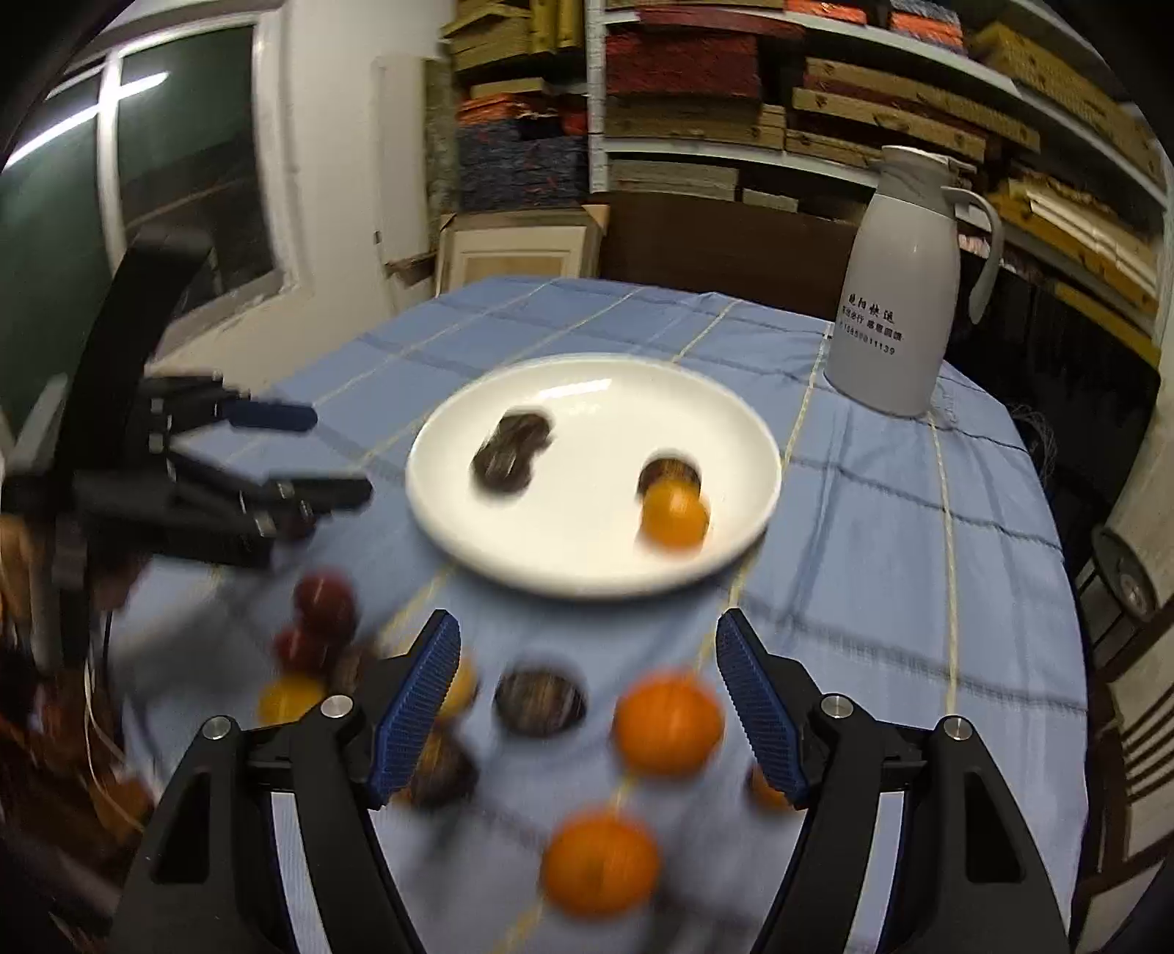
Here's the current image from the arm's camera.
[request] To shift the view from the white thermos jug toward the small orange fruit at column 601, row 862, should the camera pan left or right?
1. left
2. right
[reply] 1
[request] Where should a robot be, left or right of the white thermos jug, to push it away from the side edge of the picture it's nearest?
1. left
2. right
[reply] 2
